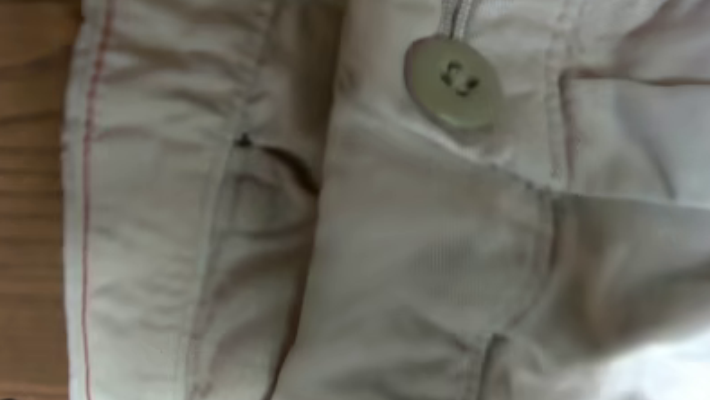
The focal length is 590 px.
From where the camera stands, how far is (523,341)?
162 millimetres

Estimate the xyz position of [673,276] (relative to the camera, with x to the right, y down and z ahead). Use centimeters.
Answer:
(7.9, 1.9, 14.9)

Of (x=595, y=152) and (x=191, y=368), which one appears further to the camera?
(x=191, y=368)

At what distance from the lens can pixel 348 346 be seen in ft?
0.54

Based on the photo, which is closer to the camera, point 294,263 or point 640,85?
point 640,85

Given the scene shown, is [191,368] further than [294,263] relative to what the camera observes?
Yes

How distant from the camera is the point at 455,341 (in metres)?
0.16

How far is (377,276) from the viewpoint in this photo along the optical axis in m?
0.15

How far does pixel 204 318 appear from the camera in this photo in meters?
0.17

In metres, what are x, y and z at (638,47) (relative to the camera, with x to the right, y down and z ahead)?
(0.058, -0.031, 0.125)

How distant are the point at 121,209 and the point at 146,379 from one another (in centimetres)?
6.3

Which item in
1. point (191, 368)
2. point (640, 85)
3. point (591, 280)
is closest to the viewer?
point (640, 85)

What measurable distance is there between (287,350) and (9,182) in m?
0.09

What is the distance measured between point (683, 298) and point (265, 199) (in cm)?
10.8

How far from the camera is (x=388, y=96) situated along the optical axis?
5.18 inches

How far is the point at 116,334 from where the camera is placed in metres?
0.17

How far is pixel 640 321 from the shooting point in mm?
154

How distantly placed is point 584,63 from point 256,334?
11.1 cm

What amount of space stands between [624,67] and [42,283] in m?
0.16

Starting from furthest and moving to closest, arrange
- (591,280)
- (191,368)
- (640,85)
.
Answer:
(191,368) → (591,280) → (640,85)

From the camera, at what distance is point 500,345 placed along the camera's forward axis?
0.16m

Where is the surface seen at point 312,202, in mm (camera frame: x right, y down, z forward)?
(-11, 1, 147)

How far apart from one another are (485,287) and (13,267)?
0.435ft
